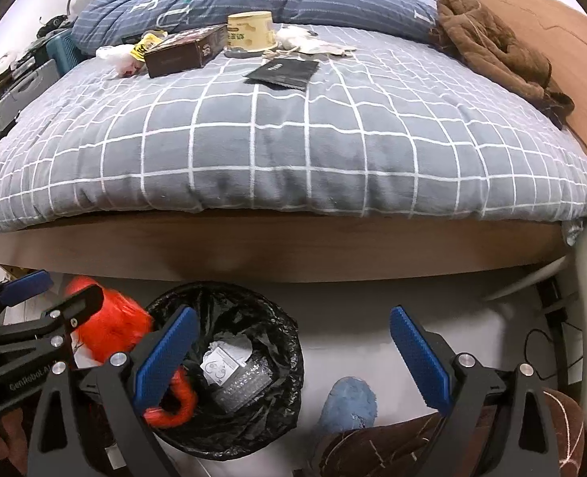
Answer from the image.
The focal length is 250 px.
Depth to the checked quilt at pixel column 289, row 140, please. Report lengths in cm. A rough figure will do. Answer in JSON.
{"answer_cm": 18}
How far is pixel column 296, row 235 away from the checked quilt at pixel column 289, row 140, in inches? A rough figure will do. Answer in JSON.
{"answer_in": 5}
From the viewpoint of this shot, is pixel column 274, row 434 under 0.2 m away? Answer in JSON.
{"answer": false}
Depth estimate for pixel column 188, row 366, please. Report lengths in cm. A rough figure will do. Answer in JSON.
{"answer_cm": 44}
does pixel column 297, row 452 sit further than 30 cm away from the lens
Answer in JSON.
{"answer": true}
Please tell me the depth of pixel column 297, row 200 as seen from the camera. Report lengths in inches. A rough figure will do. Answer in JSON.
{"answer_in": 8}
